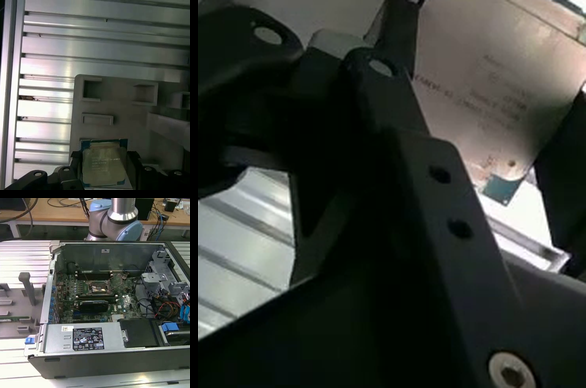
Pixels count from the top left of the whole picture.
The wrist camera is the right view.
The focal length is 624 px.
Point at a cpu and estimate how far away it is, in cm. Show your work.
Pixel: (508, 70)
Edges: (415, 31), (562, 119)
Span in the image = sqrt((562 - 415)**2 + (119 - 31)**2) = 171 px
True span ~ 4.0 cm
Depth = focal length * true span / span in the image = 624 * 4.0 / 171 = 14.6 cm
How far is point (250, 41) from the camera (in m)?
0.100
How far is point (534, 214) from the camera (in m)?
0.354
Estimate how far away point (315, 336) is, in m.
0.066
